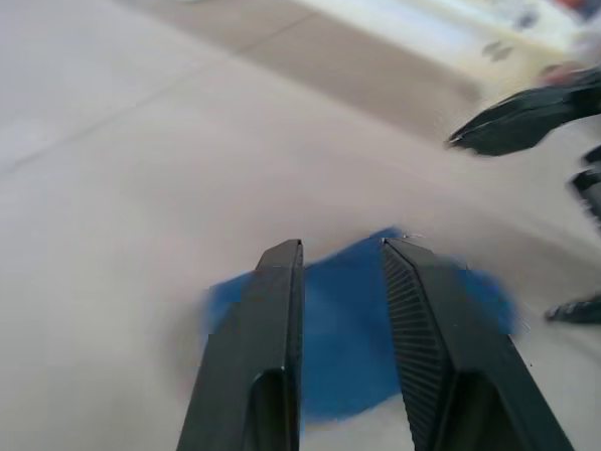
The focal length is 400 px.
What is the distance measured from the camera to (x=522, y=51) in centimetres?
29.6

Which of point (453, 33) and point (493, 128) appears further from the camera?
point (453, 33)

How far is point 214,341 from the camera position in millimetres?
63

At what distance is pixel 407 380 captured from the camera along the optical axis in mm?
75

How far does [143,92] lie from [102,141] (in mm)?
68

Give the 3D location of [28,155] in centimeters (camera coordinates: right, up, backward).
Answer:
(-16.1, 4.2, -23.3)

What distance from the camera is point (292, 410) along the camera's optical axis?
0.061m

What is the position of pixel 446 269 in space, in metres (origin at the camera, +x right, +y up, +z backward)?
(0.027, -0.008, -0.074)

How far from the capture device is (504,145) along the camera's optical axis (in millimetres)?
177

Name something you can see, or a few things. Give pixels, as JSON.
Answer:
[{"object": "sock", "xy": [355, 331]}]

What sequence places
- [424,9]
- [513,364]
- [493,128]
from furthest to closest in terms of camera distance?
[424,9] → [493,128] → [513,364]

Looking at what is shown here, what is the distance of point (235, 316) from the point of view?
66 mm

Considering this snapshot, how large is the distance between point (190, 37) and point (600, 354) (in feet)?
1.332

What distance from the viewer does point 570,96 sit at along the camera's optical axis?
0.551 feet

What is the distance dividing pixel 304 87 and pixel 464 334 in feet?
1.100

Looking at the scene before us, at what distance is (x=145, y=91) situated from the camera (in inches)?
11.96

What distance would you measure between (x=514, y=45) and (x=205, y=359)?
0.331 metres

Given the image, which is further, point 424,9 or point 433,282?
point 424,9
